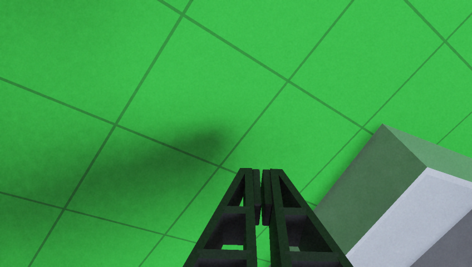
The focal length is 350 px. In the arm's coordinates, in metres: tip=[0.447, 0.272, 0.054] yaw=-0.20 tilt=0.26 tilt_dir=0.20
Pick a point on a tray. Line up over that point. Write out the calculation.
Tray: pixel (417, 220)
Going straight down, the gripper lands at: (235, 121)
Error right in the picture: about 0.123 m
Error up in the picture: about -0.091 m
Picture right, in the arm's axes = (cos(yaw), sin(yaw)) = (cos(-0.20), sin(-0.20)) = (0.980, -0.199)
Picture up, in the arm's axes = (-sin(yaw), cos(yaw)) = (0.199, 0.980)
Move = error right * picture right + error up * picture up = 0.123 * (0.980, -0.199) + (-0.091) * (0.199, 0.980) = (0.102, -0.114) m
Target = tip + move = (0.447, 0.272) + (0.102, -0.114) = (0.549, 0.158) m
Distance to move = sqrt(0.102^2 + (-0.114)^2) = 0.153 m
Lined up already (within 0.02 m)? 0.153 >= 0.02, so no
